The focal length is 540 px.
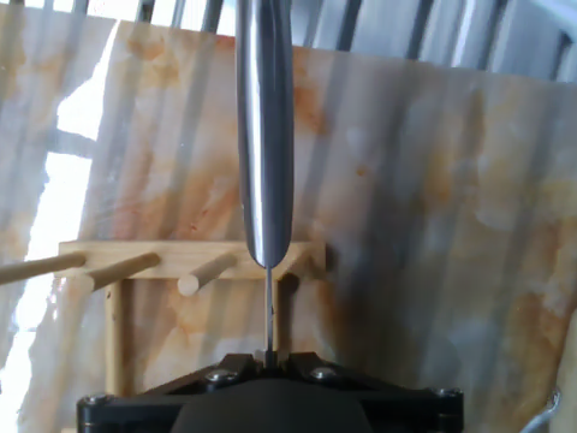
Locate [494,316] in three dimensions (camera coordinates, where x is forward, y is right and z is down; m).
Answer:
(0.310, 0.116, 0.057)

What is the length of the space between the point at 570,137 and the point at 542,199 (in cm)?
3.6

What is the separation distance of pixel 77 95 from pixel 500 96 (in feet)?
0.80

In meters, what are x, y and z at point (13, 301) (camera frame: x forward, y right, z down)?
(0.334, -0.169, 0.052)

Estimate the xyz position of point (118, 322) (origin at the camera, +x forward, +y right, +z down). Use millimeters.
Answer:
(323, -101, 63)

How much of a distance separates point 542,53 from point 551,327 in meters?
0.15

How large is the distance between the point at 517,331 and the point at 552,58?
0.500 feet

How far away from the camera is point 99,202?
0.33 metres

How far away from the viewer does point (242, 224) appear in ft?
1.05

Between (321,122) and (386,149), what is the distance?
0.04 metres

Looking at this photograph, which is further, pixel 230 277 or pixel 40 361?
pixel 40 361

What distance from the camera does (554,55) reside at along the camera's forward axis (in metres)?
0.30

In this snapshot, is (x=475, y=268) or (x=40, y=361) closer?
(x=475, y=268)

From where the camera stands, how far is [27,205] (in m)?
0.33

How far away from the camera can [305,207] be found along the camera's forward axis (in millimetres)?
316

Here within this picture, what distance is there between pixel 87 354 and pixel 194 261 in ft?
0.30

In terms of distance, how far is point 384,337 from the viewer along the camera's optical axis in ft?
1.04

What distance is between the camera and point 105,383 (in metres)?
0.33

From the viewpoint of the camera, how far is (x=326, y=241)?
316mm

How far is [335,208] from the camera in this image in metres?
0.32
